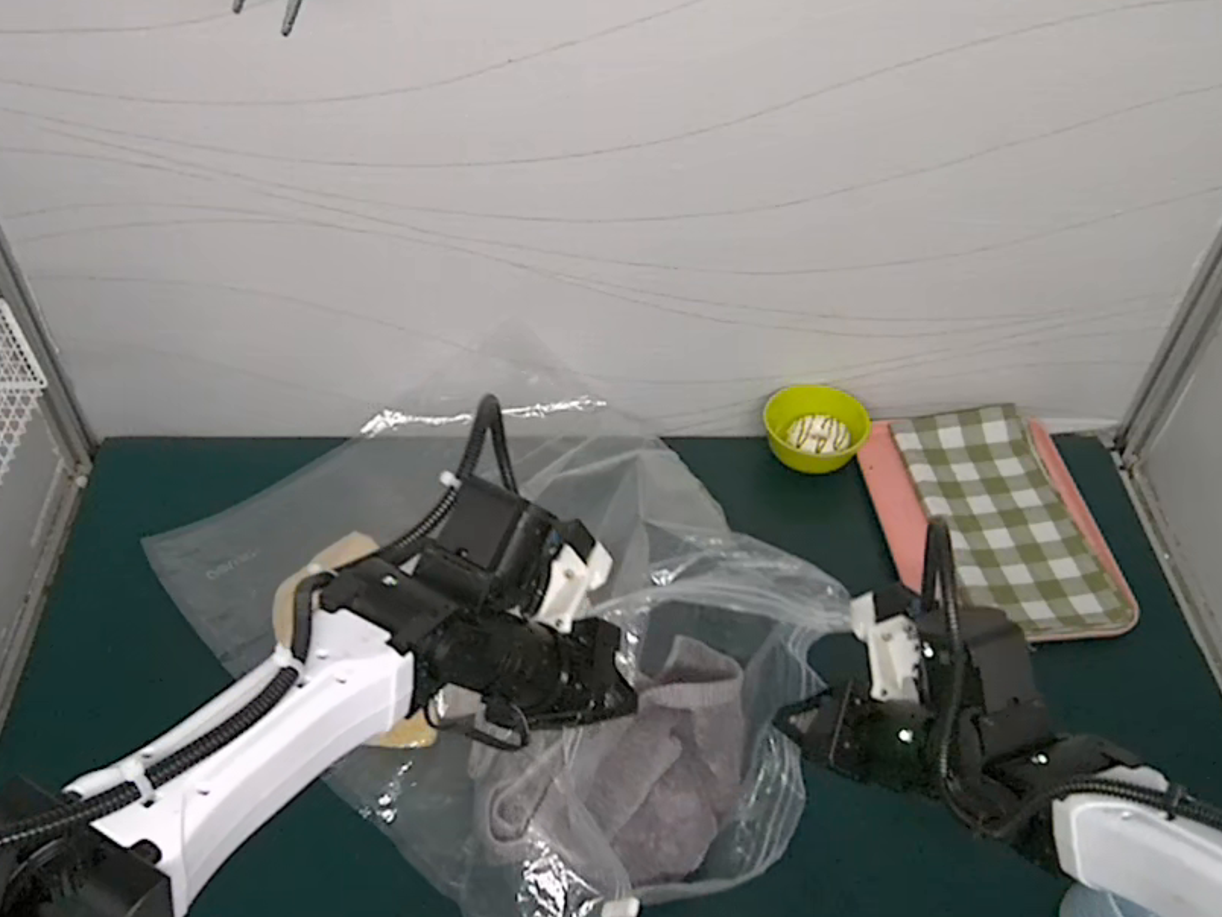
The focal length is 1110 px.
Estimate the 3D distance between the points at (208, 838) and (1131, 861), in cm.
46.7
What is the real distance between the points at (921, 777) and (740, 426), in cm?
57.9
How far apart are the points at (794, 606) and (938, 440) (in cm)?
52.7
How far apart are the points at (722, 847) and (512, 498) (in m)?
0.375
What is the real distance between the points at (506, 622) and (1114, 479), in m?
0.826
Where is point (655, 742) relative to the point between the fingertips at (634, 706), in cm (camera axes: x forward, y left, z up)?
3.1, -1.8, -3.3
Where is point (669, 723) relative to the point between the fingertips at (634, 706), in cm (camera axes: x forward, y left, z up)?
4.0, -3.0, -1.9
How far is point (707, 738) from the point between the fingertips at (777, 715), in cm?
6.0
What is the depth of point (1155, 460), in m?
1.269
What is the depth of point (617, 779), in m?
0.853
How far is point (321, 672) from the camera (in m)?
0.560
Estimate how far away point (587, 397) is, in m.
1.236
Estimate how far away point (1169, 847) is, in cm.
56.5
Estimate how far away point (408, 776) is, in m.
0.954
